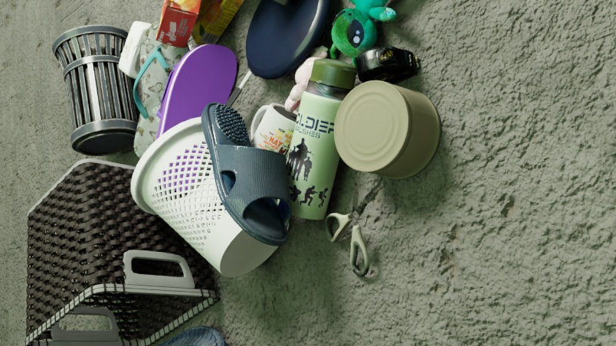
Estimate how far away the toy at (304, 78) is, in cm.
108.2
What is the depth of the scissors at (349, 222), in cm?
97.8
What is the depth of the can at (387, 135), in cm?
95.7
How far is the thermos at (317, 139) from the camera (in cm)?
102.9
